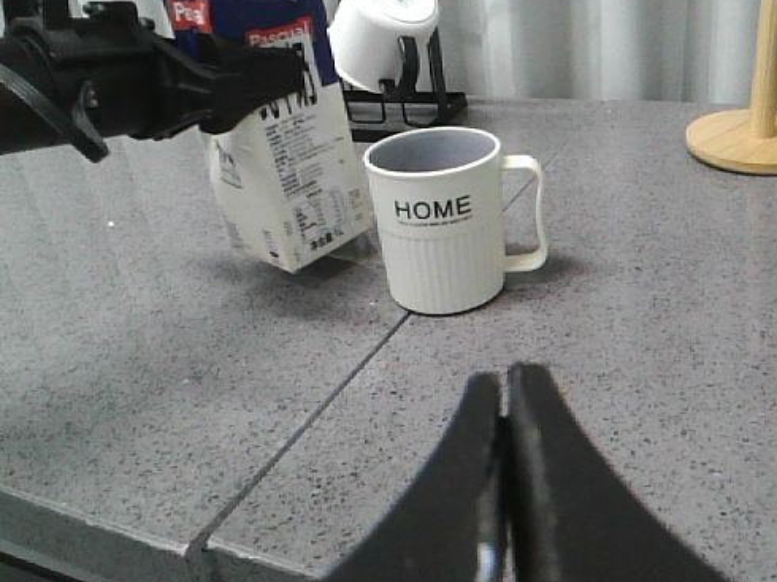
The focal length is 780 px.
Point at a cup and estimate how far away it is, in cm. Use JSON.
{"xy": [435, 178], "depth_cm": 43.6}
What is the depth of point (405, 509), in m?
0.08
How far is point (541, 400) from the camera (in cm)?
10.1
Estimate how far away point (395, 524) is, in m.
0.07
